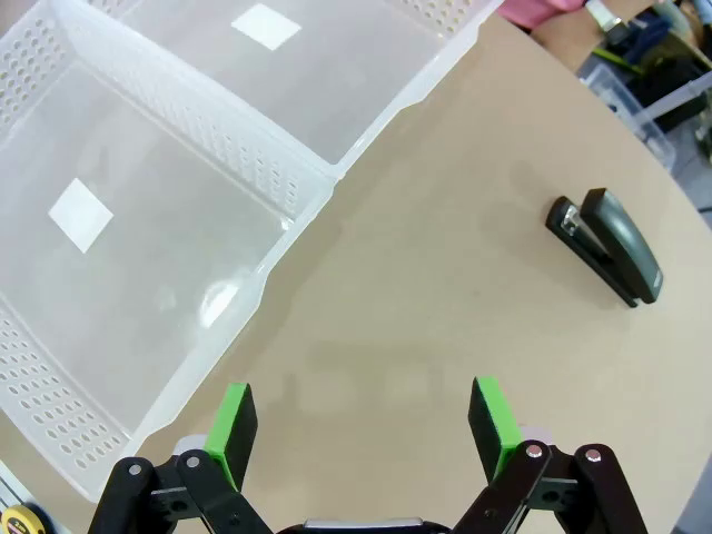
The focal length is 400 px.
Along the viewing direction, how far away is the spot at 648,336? 30.1 centimetres
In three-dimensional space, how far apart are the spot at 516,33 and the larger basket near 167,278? 37.7 centimetres
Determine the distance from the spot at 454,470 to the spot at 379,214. 18.9 centimetres
